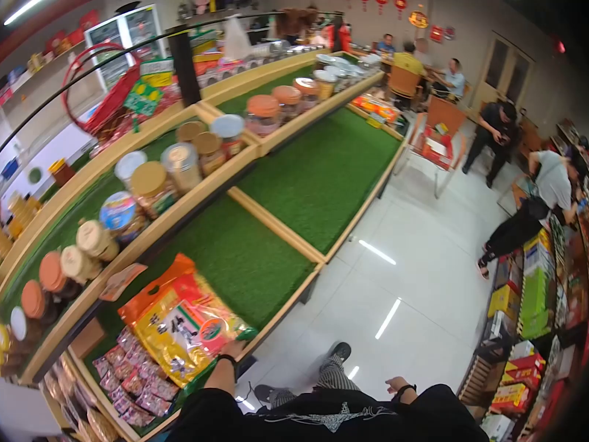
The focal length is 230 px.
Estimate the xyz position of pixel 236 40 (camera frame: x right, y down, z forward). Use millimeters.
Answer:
(-197, -676, 624)

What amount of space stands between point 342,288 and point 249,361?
2.952 feet

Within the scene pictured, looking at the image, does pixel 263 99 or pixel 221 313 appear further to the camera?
pixel 221 313

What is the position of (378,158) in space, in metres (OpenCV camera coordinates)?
(0.556, -0.400, 1.368)

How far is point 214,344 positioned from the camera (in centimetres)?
67.9

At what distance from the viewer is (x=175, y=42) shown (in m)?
0.50

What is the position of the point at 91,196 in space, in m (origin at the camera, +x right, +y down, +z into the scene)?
(-0.613, -0.071, 0.476)

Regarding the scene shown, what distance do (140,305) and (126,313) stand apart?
82 mm

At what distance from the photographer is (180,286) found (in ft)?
2.49

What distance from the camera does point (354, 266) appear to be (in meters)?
1.66

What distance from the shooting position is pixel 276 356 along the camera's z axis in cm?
125.1

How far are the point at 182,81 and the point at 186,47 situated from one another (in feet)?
0.43

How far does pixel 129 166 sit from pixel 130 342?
0.67m

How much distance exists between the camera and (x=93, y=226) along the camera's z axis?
33.1cm

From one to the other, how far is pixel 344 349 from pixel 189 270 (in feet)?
3.28

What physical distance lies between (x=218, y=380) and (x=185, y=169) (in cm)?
48.6

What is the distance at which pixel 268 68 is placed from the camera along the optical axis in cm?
89.9

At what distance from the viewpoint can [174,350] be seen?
63.0cm

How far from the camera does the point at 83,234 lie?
0.31 m
